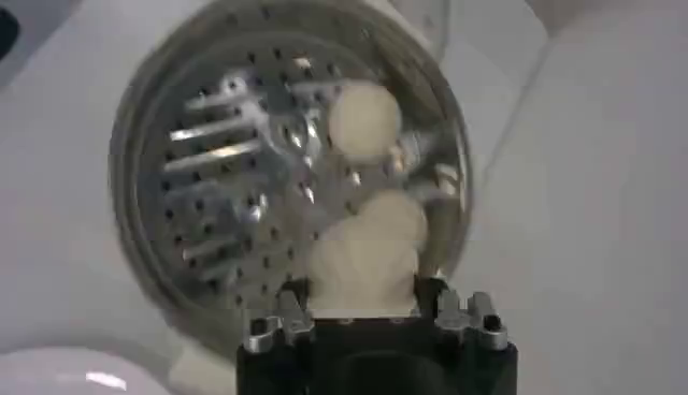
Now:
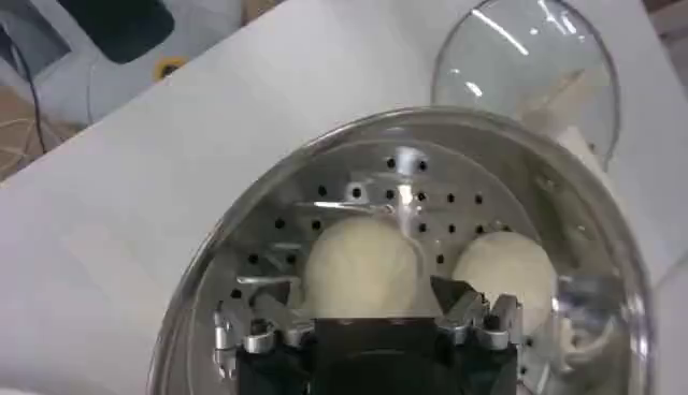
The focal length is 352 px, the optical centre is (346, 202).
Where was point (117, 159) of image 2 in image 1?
[20, 139]
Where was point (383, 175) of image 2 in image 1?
[248, 67]
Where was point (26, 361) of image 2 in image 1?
[14, 331]
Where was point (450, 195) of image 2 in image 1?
[306, 70]
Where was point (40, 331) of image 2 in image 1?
[15, 304]
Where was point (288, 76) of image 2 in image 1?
[151, 25]
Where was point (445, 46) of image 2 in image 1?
out of view
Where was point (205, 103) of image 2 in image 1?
[84, 68]
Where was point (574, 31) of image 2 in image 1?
out of view
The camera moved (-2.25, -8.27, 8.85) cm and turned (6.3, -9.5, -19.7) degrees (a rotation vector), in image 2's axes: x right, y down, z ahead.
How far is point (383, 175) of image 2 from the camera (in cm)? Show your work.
In image 1: (248, 67)
Lens distortion: small
Corrected for the turn = (248, 67) rotated by (-6.3, 9.5, 19.7) degrees = (351, 98)
Parallax in y = 98 - 175 = -77 px
Pixels from centre = 98 - 202 = -104 px
Depth = (focal length * move down - pixels from centre * move ahead) / parallax = (352 * (-8.27) - (-104) * 8.85) / (-77) = (-2911.04 - (-920.4)) / (-77) = -1990.64 / (-77) = 25.9 cm
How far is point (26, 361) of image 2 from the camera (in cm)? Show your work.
In image 1: (14, 331)
Lens distortion: small
Corrected for the turn = (14, 331) rotated by (-6.3, 9.5, 19.7) degrees = (77, 256)
Parallax in y = 256 - 361 = -105 px
Pixels from centre = 256 - 202 = 54 px
Depth = (focal length * move down - pixels from centre * move ahead) / parallax = (352 * (-8.27) - 54 * 8.85) / (-105) = (-2911.04 - 477.9) / (-105) = -3388.94 / (-105) = 32.3 cm
